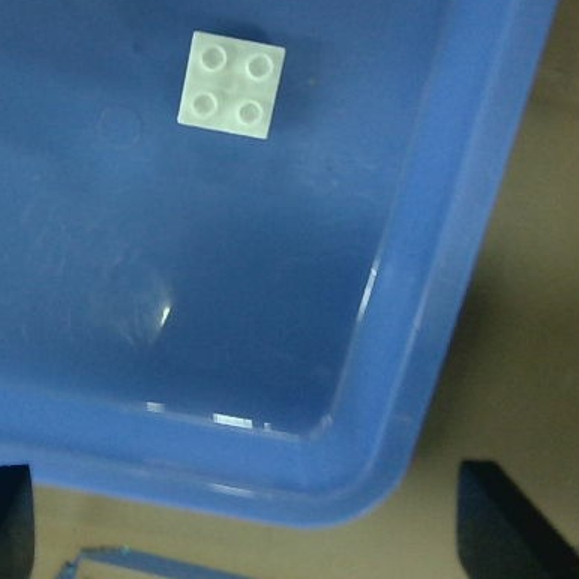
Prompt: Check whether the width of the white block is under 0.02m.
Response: No

